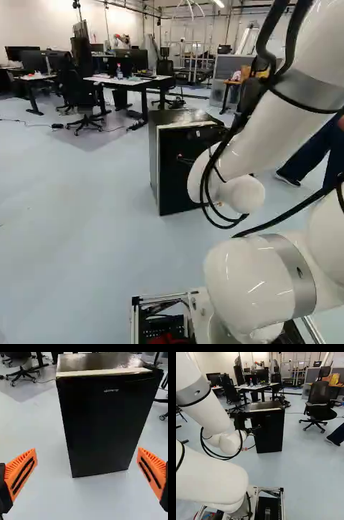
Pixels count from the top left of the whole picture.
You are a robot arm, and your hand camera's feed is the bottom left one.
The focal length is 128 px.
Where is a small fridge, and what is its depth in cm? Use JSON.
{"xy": [106, 423], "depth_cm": 68.2}
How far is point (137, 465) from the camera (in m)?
1.062
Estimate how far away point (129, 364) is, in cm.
62.3
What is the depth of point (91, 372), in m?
0.554
